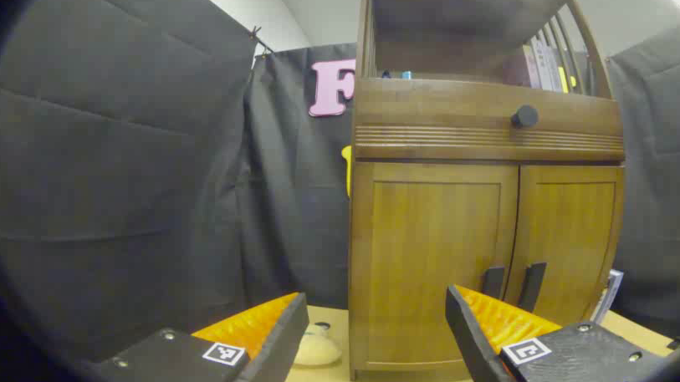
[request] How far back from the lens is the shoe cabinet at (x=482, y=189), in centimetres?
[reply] 37.7
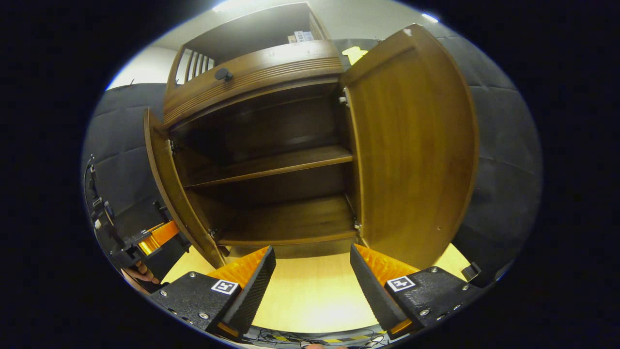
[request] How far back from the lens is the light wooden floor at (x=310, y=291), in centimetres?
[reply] 34.6
